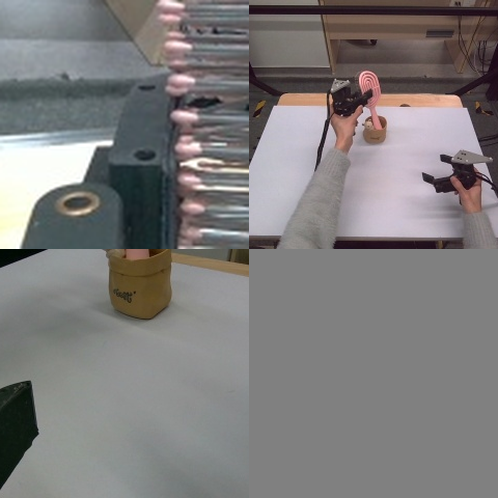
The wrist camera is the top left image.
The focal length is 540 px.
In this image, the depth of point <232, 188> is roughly 3.6in.
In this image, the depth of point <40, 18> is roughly 68.5in.
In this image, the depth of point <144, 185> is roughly 3.4in.
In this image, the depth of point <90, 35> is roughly 68.4in.
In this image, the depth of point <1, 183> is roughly 14.3in.
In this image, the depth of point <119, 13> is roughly 72.7in.
